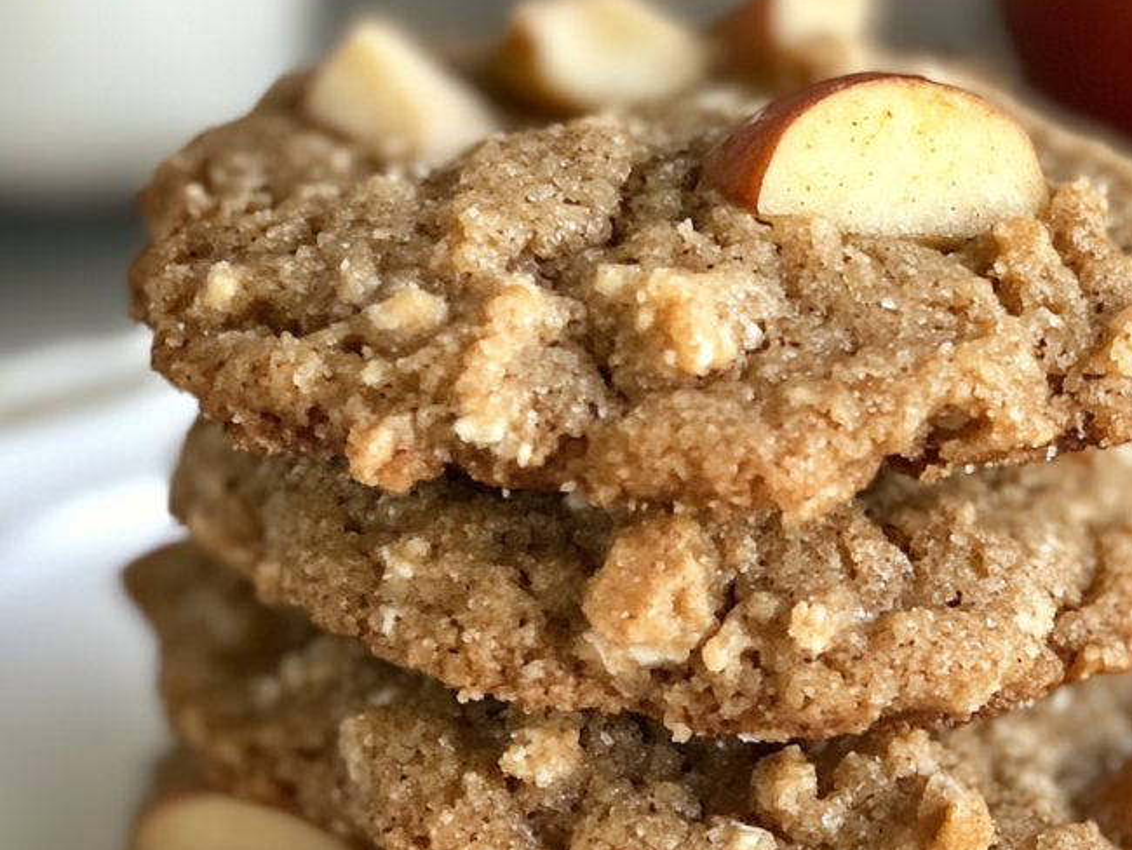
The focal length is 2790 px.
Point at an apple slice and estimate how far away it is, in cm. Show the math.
Location: (882, 161)
Edges: (711, 154), (1042, 171)
Apparent size = sqrt((1042 - 711)**2 + (171 - 154)**2) = 331 px
True size ~ 2.1 cm
Distance = focal length * true size / apparent size = 2790 * 2.1 / 331 = 17.7 cm
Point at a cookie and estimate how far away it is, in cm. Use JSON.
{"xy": [782, 816], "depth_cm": 18.2}
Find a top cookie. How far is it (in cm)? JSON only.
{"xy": [664, 312], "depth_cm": 17.2}
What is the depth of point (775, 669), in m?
0.17
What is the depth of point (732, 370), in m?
0.17
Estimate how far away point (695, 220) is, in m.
0.18
